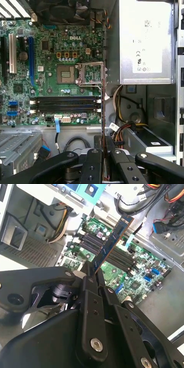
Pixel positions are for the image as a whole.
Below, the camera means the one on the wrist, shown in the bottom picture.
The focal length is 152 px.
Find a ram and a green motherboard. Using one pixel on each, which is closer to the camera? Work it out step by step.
Ram: at (112, 243), depth ≈ 14.1 cm
Green motherboard: at (144, 276), depth ≈ 37.7 cm
Depths: 14.1 < 37.7
Answer: ram
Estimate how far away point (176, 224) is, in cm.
26.5
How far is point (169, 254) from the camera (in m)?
0.254
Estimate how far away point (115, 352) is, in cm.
7.1
